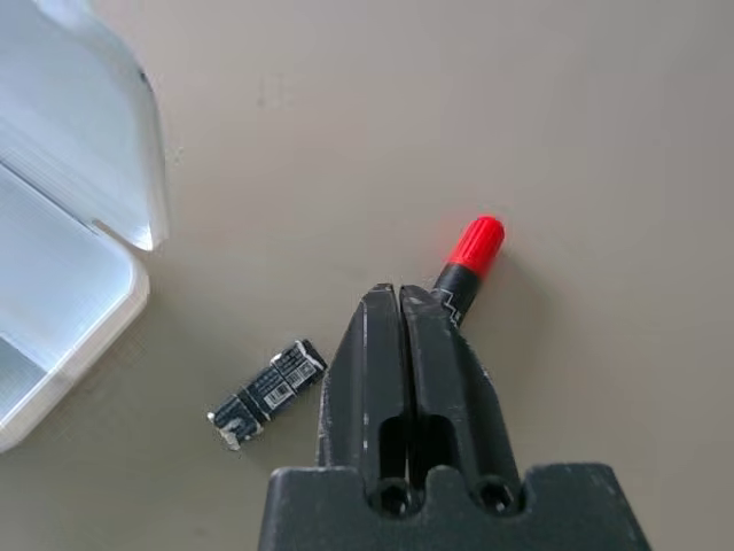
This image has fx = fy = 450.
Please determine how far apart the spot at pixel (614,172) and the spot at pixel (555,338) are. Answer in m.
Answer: about 0.100 meters
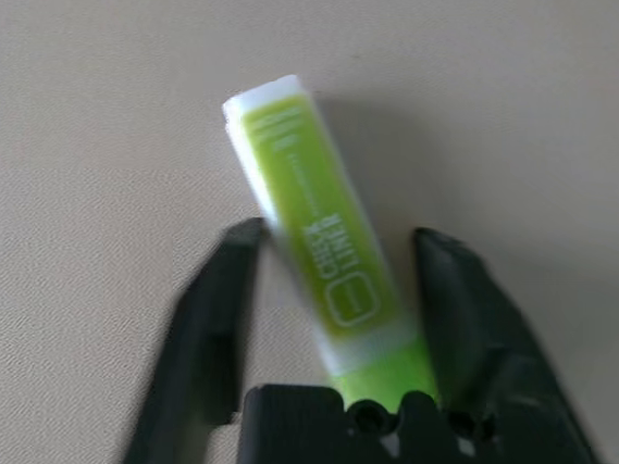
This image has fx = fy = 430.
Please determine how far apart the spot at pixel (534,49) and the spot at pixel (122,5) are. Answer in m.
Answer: about 0.134 meters
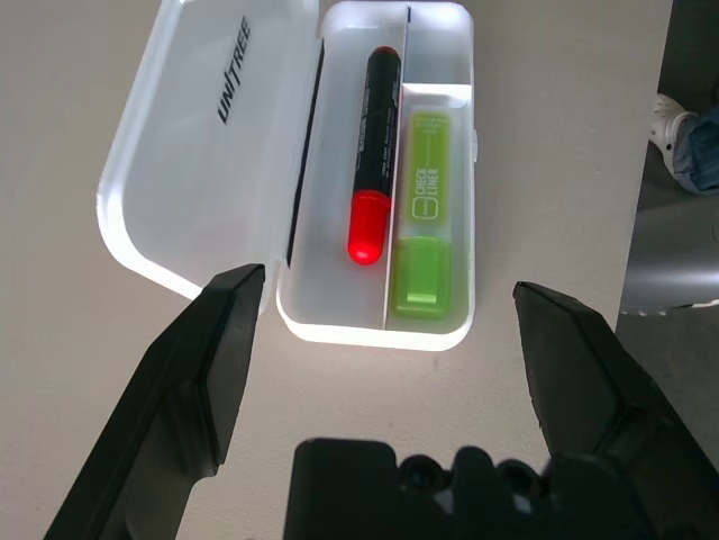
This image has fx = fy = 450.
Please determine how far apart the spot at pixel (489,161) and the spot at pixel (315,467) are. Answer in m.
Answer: about 0.201 meters
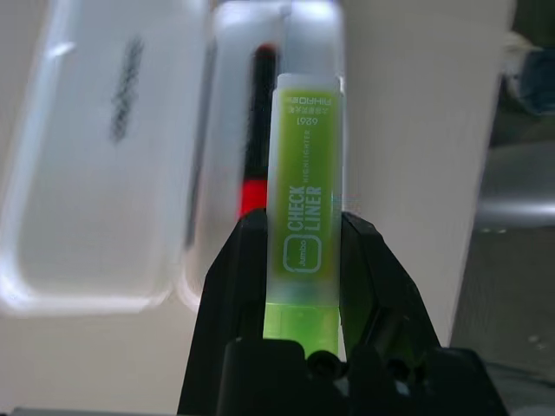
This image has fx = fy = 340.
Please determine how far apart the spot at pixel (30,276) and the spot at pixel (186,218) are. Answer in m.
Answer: about 0.103 meters
